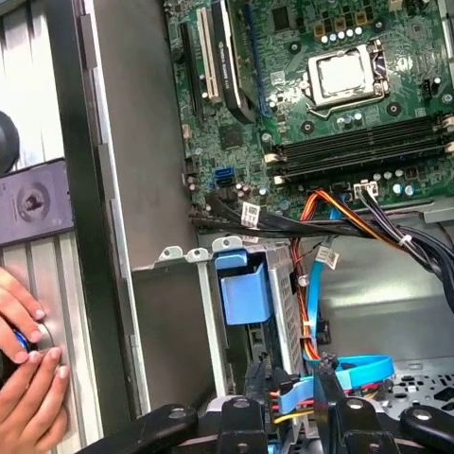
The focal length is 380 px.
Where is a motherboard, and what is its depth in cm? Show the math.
Location: (306, 95)
Opposite edges: (180, 115), (452, 84)
Span in the image = √((452 − 180)² + (115 − 84)²) = 274 px
Actual span ≈ 24.3 cm
Depth = focal length × actual span / span in the image = 380 × 24.3 / 274 = 33.7 cm
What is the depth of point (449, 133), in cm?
30.2
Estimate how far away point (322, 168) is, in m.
0.300
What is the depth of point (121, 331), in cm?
20.3
